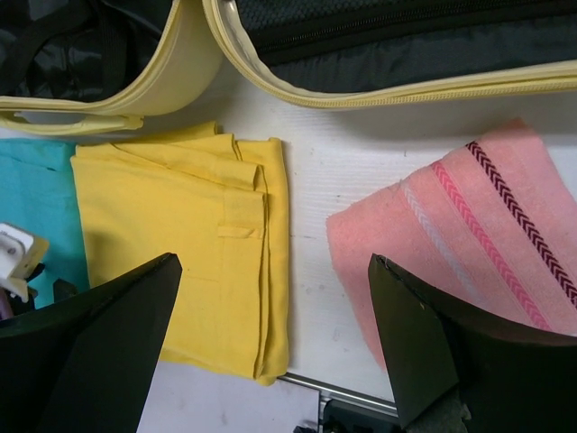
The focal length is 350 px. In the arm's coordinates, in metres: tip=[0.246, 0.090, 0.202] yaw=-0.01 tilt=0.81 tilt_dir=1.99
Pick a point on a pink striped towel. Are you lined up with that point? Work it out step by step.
Pink striped towel: at (469, 253)
Where the gripper would land if it went straight down: (358, 211)
Error right in the image ≈ 0.086 m
Error up in the image ≈ -0.026 m
Image right, in the arm's axes = (cos(yaw), sin(yaw)) = (cos(-0.01), sin(-0.01)) = (1.000, -0.010)
Image up, in the arm's axes = (-sin(yaw), cos(yaw)) = (0.010, 1.000)
Move = error right · image right + error up · image up = 0.086 · (1.000, -0.010) + (-0.026) · (0.010, 1.000) = (0.086, -0.027) m
Goal = tip + move = (0.246, 0.090) + (0.086, -0.027) = (0.332, 0.063) m
Distance to move = √(0.086² + (-0.027)²) = 0.090 m
Lined up (within 0.02 m)? 0.090 ≥ 0.02, so no
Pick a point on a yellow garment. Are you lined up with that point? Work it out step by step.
Yellow garment: at (180, 244)
Where the gripper would land if it went straight down: (358, 211)
Error right in the image ≈ -0.185 m
Error up in the image ≈ -0.047 m
Image right, in the arm's axes = (cos(yaw), sin(yaw)) = (cos(-0.01), sin(-0.01)) = (1.000, -0.010)
Image up, in the arm's axes = (-sin(yaw), cos(yaw)) = (0.010, 1.000)
Move = error right · image right + error up · image up = -0.185 · (1.000, -0.010) + (-0.047) · (0.010, 1.000) = (-0.185, -0.045) m
Goal = tip + move = (0.246, 0.090) + (-0.185, -0.045) = (0.061, 0.045) m
Distance to move = √((-0.185)² + (-0.045)²) = 0.190 m
Lined up (within 0.02 m)? 0.190 ≥ 0.02, so no
